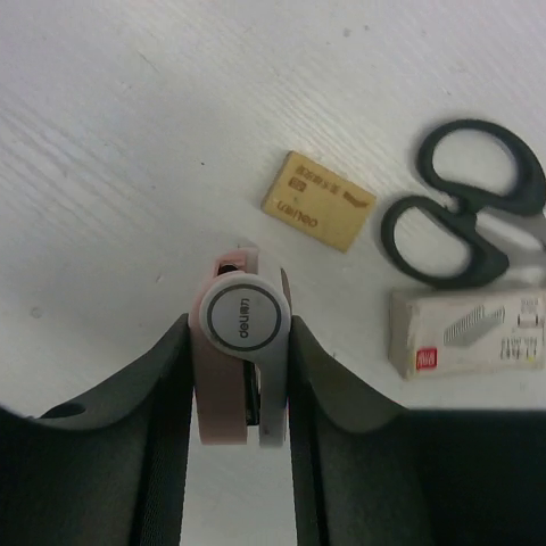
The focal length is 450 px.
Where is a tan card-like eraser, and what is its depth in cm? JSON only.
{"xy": [320, 200], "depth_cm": 14.4}
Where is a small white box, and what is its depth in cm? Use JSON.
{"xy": [470, 332], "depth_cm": 15.7}
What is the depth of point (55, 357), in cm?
16.5
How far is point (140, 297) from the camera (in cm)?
16.1
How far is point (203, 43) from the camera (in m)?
0.141
